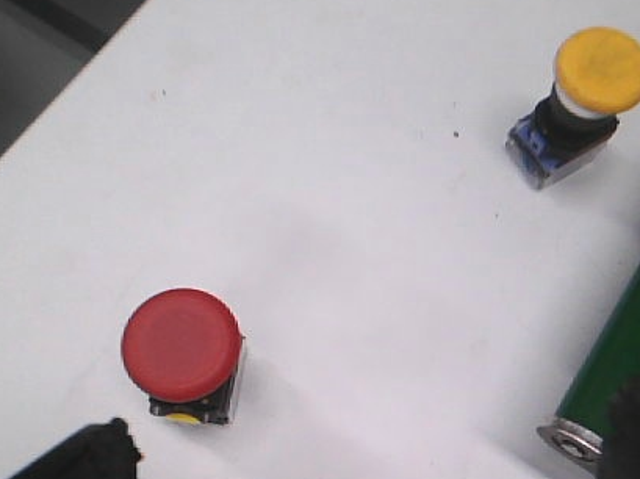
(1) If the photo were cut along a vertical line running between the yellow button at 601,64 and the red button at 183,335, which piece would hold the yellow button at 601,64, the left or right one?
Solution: Right
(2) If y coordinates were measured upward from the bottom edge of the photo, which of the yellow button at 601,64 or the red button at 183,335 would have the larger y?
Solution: The yellow button
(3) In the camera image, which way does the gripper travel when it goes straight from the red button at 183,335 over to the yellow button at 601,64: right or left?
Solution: Right
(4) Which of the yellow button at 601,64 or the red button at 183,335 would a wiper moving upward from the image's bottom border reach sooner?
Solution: The red button
